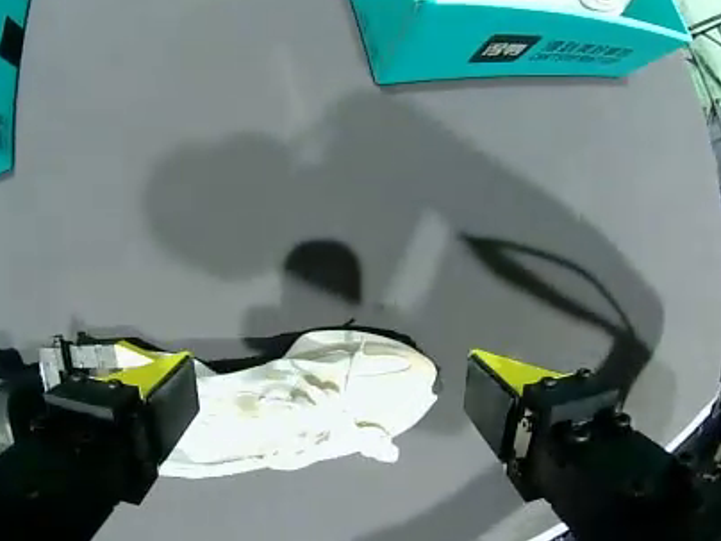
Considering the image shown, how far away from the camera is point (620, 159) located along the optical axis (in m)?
0.382

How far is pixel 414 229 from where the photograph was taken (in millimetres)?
341

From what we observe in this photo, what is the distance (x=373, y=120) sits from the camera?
0.328 meters

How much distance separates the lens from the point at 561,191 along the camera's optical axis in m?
0.367

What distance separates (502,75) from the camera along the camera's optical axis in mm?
339

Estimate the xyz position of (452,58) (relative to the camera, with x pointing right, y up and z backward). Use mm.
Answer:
(83, 179, -282)

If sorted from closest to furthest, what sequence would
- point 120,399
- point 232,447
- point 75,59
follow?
1. point 120,399
2. point 232,447
3. point 75,59

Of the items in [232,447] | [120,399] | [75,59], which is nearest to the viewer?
[120,399]

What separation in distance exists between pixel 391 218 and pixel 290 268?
0.100m

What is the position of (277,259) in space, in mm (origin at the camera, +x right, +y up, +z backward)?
(-72, 9, -323)

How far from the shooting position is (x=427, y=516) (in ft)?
1.208

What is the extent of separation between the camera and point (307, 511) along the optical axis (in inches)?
13.53

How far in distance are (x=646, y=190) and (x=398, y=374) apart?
0.412m

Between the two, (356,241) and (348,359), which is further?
(356,241)

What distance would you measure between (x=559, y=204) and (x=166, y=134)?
0.404m

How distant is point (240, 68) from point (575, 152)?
37.1 centimetres

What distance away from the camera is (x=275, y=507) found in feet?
1.108

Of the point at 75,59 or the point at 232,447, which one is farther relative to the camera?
the point at 75,59

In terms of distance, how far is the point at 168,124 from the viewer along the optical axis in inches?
11.70

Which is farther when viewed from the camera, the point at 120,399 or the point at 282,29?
the point at 282,29

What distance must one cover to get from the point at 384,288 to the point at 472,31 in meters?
0.228

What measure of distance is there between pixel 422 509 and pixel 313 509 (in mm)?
121

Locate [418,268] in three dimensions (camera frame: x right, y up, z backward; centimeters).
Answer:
(5.3, 0.1, -34.4)
